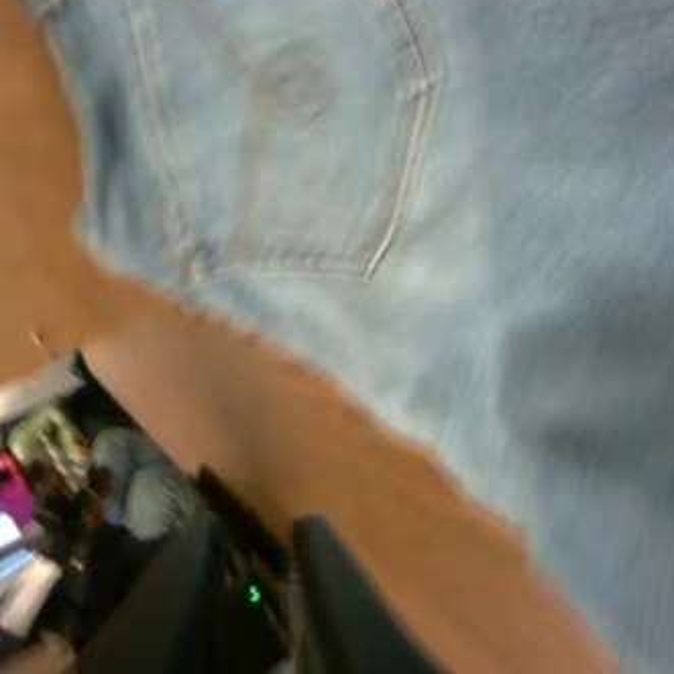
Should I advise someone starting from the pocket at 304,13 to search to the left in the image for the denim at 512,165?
no
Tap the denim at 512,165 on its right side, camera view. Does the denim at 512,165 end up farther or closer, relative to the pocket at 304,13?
closer
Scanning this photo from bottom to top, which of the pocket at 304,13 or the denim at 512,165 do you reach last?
the pocket
